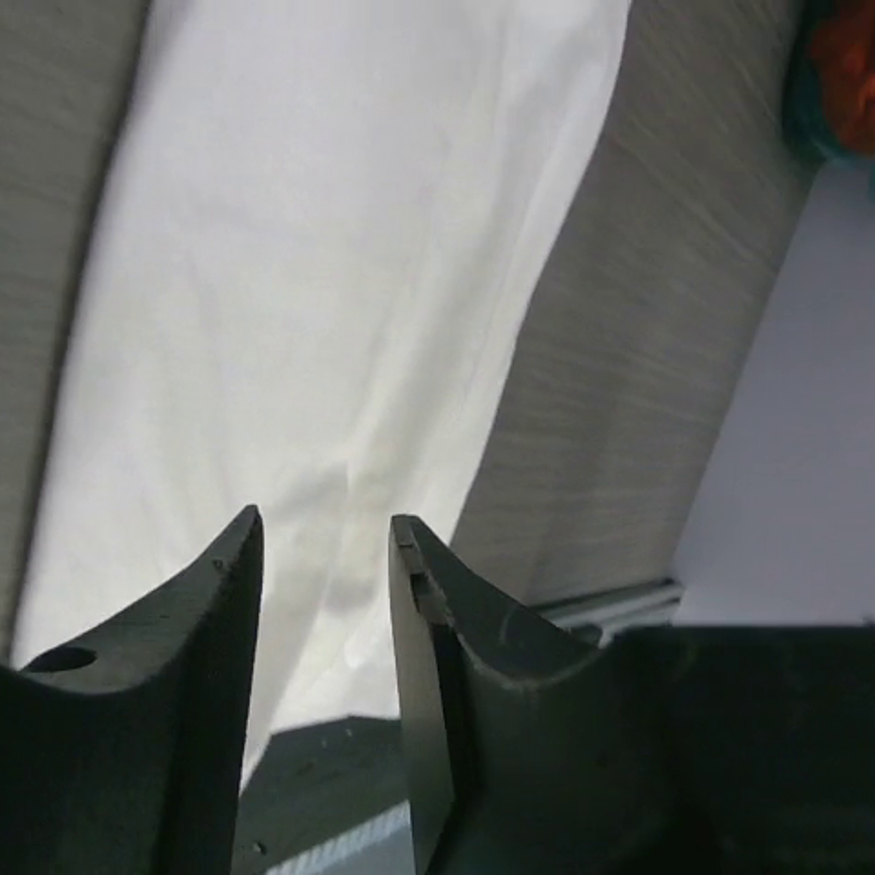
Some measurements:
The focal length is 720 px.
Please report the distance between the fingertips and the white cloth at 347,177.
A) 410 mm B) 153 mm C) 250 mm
B) 153 mm
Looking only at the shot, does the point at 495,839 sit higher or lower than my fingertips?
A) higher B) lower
B) lower
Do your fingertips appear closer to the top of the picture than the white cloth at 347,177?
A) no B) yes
A) no
